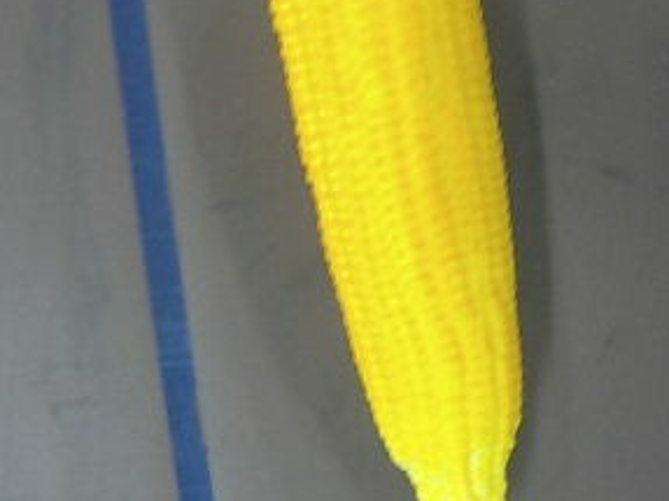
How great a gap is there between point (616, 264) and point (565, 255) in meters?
0.015

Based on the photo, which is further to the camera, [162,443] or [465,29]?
[162,443]

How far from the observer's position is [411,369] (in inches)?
10.59

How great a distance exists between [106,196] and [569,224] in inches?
5.14

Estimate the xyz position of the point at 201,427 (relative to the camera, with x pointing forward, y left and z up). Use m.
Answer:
(0.309, 0.038, -0.051)

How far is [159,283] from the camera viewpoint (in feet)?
0.998

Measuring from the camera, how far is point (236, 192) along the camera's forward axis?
30.3 cm

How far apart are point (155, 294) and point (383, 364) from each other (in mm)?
72

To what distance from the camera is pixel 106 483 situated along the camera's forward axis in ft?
1.014

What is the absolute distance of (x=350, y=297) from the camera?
0.896 ft

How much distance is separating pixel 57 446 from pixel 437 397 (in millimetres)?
113

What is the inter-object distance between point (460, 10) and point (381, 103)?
0.099ft

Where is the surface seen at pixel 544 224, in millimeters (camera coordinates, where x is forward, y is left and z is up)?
(307, -59, 7)

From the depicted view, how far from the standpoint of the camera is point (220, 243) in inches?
11.96

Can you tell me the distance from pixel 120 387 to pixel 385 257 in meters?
0.093

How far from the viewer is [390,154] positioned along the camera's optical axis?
0.259 m

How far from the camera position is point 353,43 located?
25.7cm

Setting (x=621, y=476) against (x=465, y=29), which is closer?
(x=465, y=29)

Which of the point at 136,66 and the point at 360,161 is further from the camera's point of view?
the point at 136,66

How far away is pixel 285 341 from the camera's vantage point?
0.307 meters

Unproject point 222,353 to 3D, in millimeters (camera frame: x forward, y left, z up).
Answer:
(307, 32, -29)
